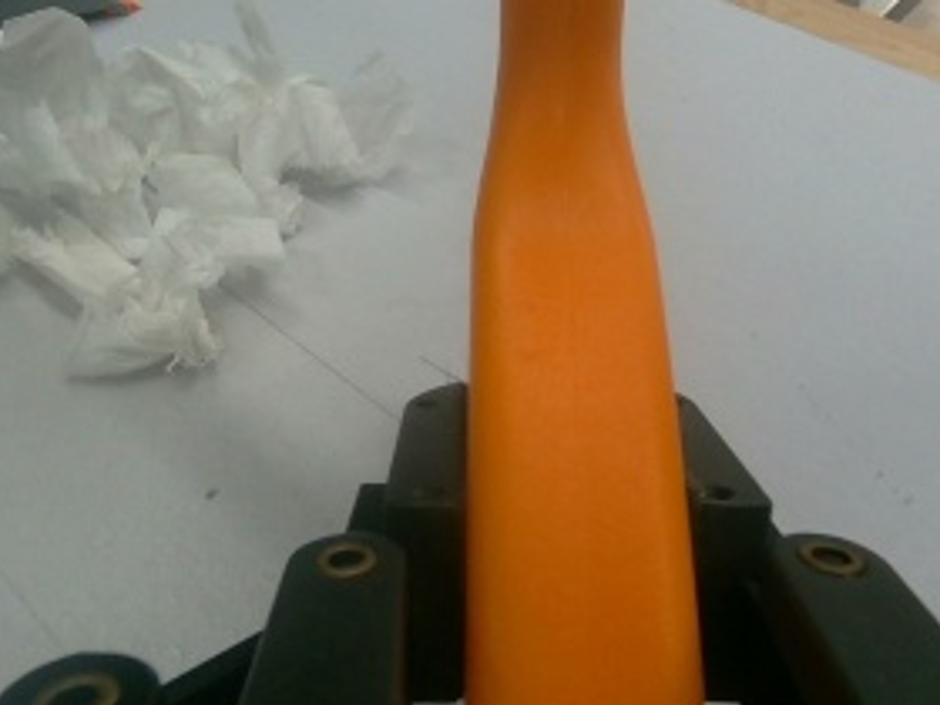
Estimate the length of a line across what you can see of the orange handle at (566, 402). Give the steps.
True span: about 2.2 cm
Edges: (471, 402), (673, 402)
Span in the image = 673 - 471 = 202 px
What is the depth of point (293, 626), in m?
0.06
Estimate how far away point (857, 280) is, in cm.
24.0
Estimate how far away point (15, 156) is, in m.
0.24
